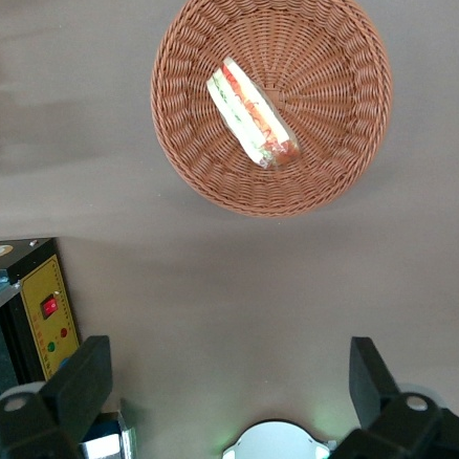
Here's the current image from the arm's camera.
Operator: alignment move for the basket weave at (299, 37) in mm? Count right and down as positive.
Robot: (59, -212)
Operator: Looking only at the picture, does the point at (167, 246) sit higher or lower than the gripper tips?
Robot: higher
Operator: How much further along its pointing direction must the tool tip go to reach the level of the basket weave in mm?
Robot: 386
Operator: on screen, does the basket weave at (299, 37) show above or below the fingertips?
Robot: above
